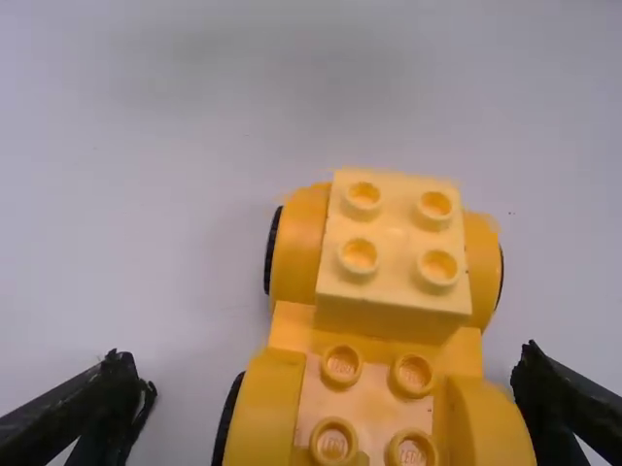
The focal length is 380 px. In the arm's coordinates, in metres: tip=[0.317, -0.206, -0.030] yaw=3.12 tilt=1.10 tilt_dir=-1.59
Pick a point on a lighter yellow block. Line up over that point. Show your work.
Lighter yellow block: pixel (389, 244)
Spot straight below the gripper: (321, 374)
Gap right in the image ≈ 0.016 m
Gap up in the image ≈ 0.019 m
Image right, in the arm's axes = (cos(yaw), sin(yaw)) = (cos(3.12), sin(3.12)) = (-1.000, 0.022)
Image up, in the arm's axes = (-sin(yaw), cos(yaw)) = (-0.022, -1.000)
Move = gap right * image right + gap up * image up = 0.016 * (-1.000, 0.022) + 0.019 * (-0.022, -1.000) = (-0.016, -0.019) m
New position = tip + move = (0.317, -0.206) + (-0.016, -0.019) = (0.301, -0.225) m
Distance to move = sqrt((-0.016)^2 + (-0.019)^2) = 0.025 m
Lined up before the move (within 0.02 m)? 0.025 >= 0.02, so no
